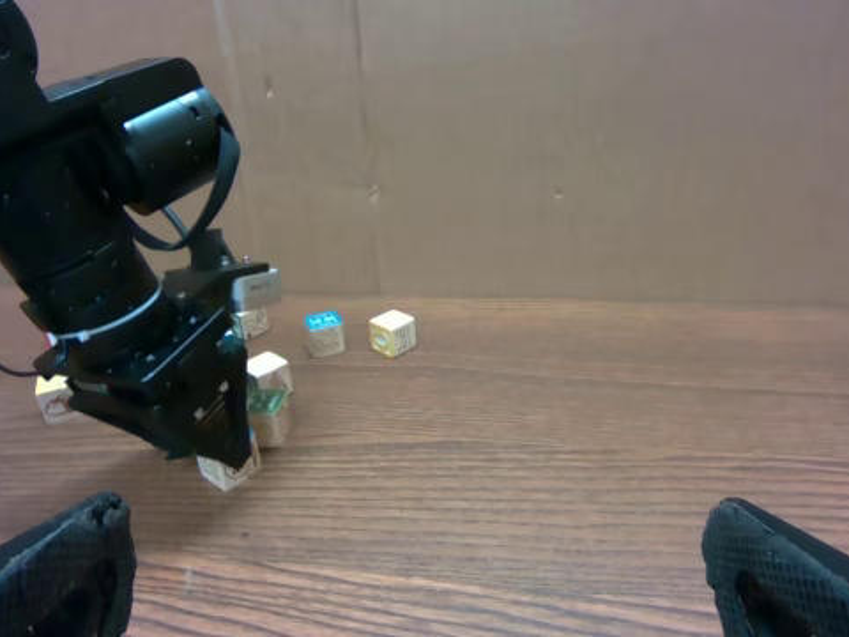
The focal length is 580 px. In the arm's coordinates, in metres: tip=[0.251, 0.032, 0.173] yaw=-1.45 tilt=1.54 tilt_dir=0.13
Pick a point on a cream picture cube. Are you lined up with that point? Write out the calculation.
Cream picture cube: pixel (321, 324)
Going straight down, the gripper lands: below the picture
Error right in the picture ≈ -0.112 m
Error up in the picture ≈ 0.396 m
Picture right, in the arm's axes = (cos(yaw), sin(yaw)) = (cos(-1.45), sin(-1.45)) = (0.121, -0.993)
Picture up, in the arm's axes = (-sin(yaw), cos(yaw)) = (0.993, 0.121)
Move = error right × picture right + error up × picture up = -0.112 × (0.121, -0.993) + 0.396 × (0.993, 0.121) = (0.380, 0.159) m
New position = tip + move = (0.251, 0.032) + (0.380, 0.159) = (0.631, 0.191) m
Distance to move = √(0.380² + 0.159²) = 0.412 m
Lined up (within 0.02 m)? 0.412 ≥ 0.02, so no
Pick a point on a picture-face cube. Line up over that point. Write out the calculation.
Picture-face cube: pixel (227, 476)
Going straight down, the gripper lands: below the picture
Error right in the picture ≈ -0.141 m
Error up in the picture ≈ 0.214 m
Picture right, in the arm's axes = (cos(yaw), sin(yaw)) = (cos(-1.45), sin(-1.45)) = (0.121, -0.993)
Picture up, in the arm's axes = (-sin(yaw), cos(yaw)) = (0.993, 0.121)
Move = error right × picture right + error up × picture up = -0.141 × (0.121, -0.993) + 0.214 × (0.993, 0.121) = (0.195, 0.166) m
New position = tip + move = (0.251, 0.032) + (0.195, 0.166) = (0.446, 0.198) m
Distance to move = √(0.195² + 0.166²) = 0.256 m
Lined up before moving (within 0.02 m)? 0.256 ≥ 0.02, so no
